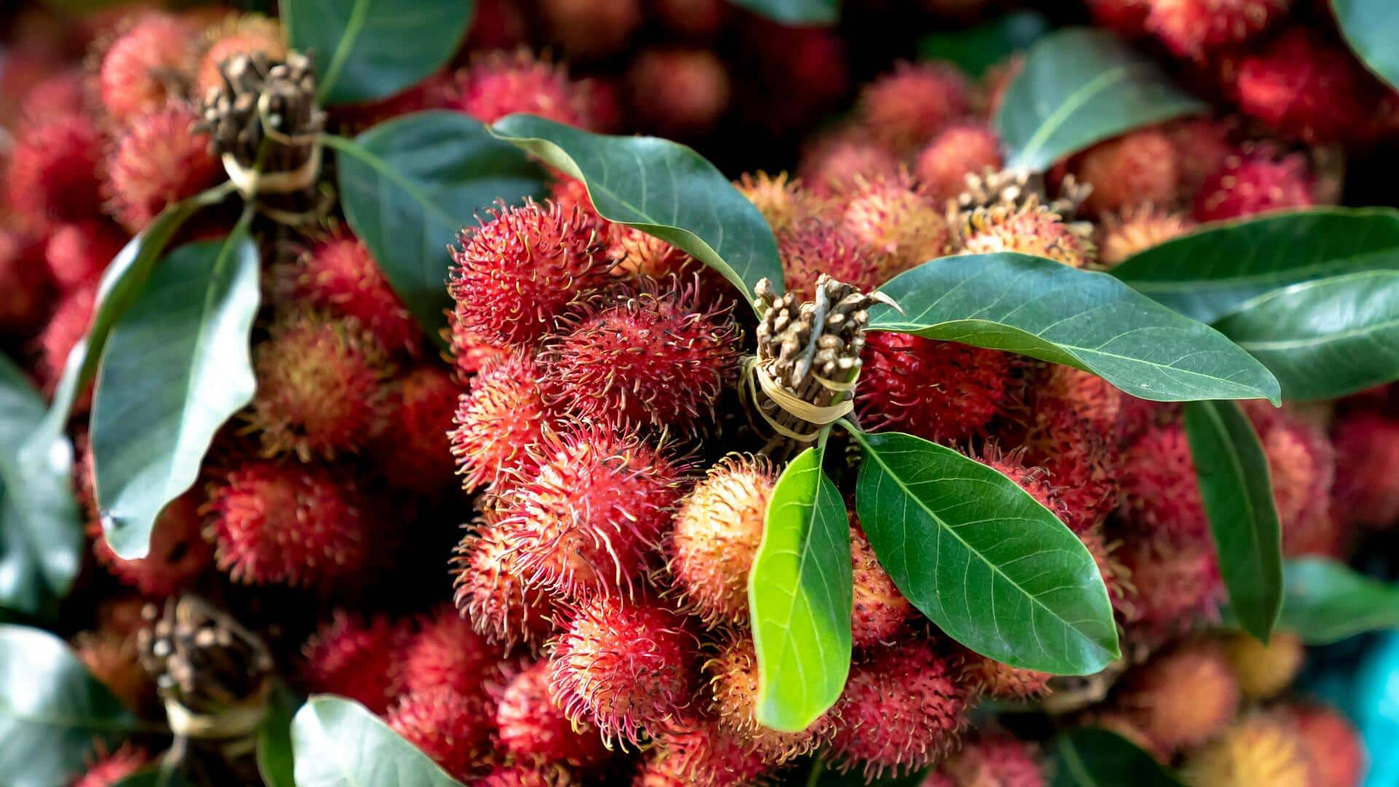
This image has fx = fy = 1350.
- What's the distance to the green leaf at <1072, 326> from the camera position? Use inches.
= 13.8
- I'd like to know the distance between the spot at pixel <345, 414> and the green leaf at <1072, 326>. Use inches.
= 9.1
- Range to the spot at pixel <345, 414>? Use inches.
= 17.2
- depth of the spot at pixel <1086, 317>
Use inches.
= 13.9
